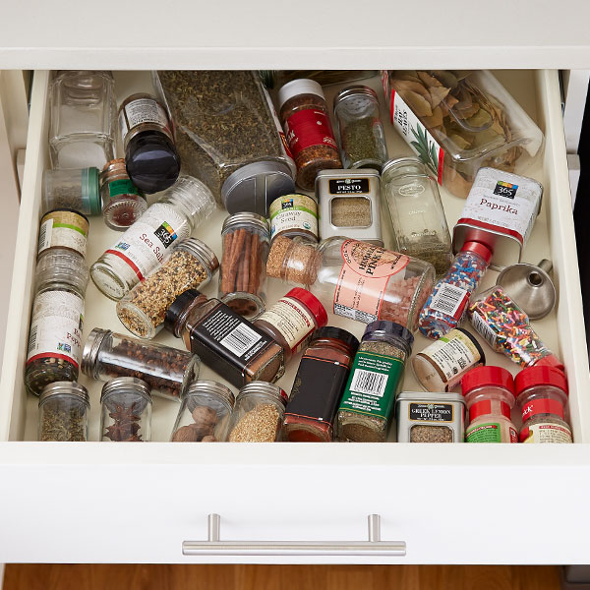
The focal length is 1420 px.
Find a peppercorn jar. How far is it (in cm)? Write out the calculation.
Location: (56, 321)
Edges: (38, 393), (66, 250)
Span in the image = √((66 − 38)² + (393 − 250)²) = 146 px
True span ≈ 13.3 cm
Depth = focal length × true span ÷ span in the image = 1420 × 13.3 ÷ 146 = 129.4 cm
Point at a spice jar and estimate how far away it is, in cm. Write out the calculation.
Location: (355, 277)
Edges: (268, 254), (426, 297)
Span in the image = √((426 − 268)² + (297 − 254)²) = 164 px
True span ≈ 15.0 cm
Depth = focal length × true span ÷ span in the image = 1420 × 15.0 ÷ 164 = 129.9 cm
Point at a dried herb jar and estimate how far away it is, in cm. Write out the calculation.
Location: (374, 383)
Edges: (355, 442), (392, 322)
Span in the image = √((392 − 355)² + (442 − 322)²) = 126 px
True span ≈ 10.9 cm
Depth = focal length × true span ÷ span in the image = 1420 × 10.9 ÷ 126 = 122.8 cm
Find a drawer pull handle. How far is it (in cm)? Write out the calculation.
Location: (294, 546)
Edges: (182, 544), (404, 544)
Span in the image = 404 − 182 = 222 px
True span ≈ 18.1 cm
Depth = focal length × true span ÷ span in the image = 1420 × 18.1 ÷ 222 = 115.8 cm
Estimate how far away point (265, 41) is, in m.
1.263
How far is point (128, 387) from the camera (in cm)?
124.1
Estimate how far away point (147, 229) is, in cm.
134.6
